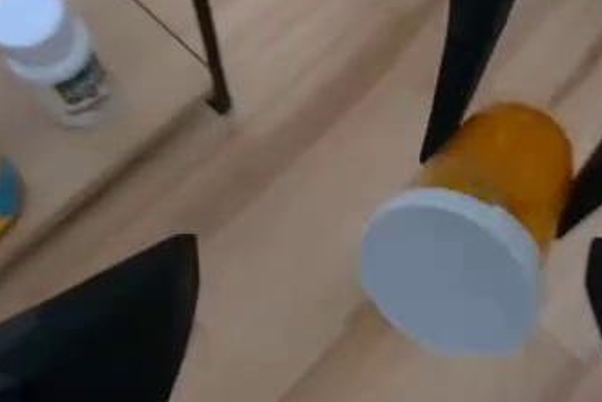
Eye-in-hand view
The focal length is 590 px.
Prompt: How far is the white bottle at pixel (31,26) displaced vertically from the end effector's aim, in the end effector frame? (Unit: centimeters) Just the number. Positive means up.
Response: +1.8

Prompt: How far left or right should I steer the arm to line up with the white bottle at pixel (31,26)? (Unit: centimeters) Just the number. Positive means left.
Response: +18.6

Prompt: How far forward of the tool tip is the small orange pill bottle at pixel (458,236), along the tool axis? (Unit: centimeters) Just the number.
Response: 2.2

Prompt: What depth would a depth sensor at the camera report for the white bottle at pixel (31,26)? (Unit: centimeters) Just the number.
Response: 32.2

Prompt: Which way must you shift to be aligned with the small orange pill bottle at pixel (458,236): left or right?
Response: right

